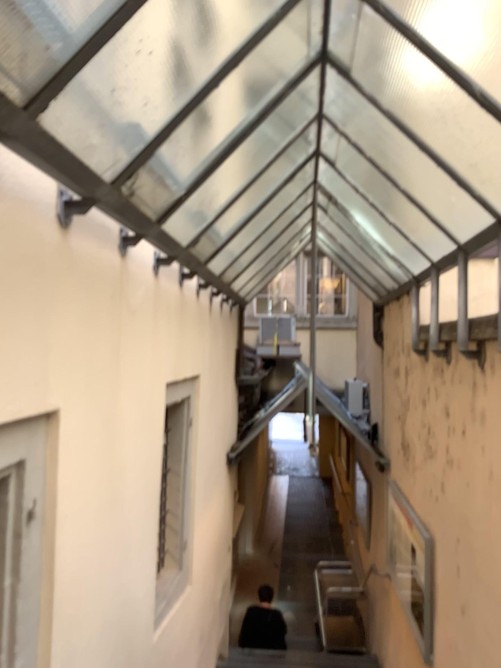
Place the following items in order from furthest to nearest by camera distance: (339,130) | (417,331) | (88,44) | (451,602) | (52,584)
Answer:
(417,331) → (451,602) → (339,130) → (52,584) → (88,44)

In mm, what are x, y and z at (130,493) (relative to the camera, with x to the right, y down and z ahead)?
(-623, 829, 2820)

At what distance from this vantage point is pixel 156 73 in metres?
1.61

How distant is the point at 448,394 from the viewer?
11.1 feet

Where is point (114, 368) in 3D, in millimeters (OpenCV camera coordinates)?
(-637, 167, 2555)

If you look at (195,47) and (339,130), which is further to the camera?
(339,130)

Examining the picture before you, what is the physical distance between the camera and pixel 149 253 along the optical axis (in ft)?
9.62

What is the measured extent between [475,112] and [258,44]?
0.80 meters

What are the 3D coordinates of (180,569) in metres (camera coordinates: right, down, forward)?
(-0.56, 1.87, 4.32)

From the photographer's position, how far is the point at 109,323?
2467 millimetres

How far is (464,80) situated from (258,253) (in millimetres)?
2674

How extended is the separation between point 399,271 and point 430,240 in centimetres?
110

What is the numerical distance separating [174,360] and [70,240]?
1.85 meters

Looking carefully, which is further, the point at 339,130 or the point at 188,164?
the point at 339,130

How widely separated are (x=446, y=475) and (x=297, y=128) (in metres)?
2.29

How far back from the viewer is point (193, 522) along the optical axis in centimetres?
468

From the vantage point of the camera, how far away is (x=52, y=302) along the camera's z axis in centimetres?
187

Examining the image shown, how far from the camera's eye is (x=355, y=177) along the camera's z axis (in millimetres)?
3199

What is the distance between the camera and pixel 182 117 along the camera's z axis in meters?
1.94

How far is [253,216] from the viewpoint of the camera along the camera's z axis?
3.67 meters

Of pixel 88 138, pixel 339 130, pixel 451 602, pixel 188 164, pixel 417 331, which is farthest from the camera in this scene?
pixel 417 331

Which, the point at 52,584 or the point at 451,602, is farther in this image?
the point at 451,602

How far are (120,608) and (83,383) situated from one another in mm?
1243
